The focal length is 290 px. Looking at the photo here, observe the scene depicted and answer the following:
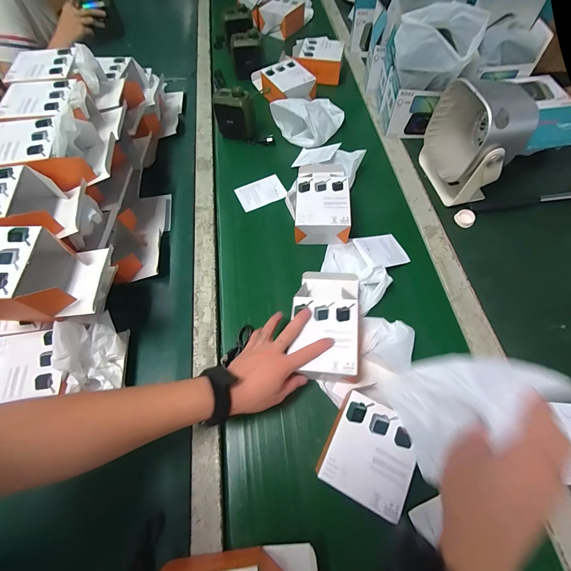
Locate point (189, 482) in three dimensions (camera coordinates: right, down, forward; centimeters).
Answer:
(-13.0, 26.8, 39.9)

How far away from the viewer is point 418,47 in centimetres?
52.2

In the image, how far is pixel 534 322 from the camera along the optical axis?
48.0 centimetres

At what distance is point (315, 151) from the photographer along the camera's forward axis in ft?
2.196

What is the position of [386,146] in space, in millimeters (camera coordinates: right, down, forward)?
(239, -330, 695)

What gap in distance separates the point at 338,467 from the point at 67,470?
27.7 centimetres

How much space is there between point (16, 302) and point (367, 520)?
1.601ft

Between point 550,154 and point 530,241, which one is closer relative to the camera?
point 530,241

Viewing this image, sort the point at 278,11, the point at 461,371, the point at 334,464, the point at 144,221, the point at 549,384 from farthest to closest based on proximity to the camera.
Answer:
the point at 278,11 → the point at 144,221 → the point at 334,464 → the point at 461,371 → the point at 549,384

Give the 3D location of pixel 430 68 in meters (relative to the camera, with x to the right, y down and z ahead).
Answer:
(0.266, -0.398, 0.540)

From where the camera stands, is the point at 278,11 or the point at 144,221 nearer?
the point at 144,221

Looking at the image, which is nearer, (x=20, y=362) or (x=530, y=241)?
(x=20, y=362)

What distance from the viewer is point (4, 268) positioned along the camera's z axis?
0.330 metres

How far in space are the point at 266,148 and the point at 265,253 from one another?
11.43 inches

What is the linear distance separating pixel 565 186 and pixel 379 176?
1.305ft

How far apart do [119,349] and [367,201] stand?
73.0 cm

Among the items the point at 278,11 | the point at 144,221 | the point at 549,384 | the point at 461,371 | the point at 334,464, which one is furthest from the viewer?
the point at 278,11

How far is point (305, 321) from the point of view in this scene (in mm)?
430

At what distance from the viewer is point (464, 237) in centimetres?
56.6

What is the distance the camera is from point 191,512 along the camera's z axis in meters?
0.376

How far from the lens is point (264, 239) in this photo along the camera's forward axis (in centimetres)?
59.2

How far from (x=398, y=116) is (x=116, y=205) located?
23.70 inches

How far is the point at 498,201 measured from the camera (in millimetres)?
582
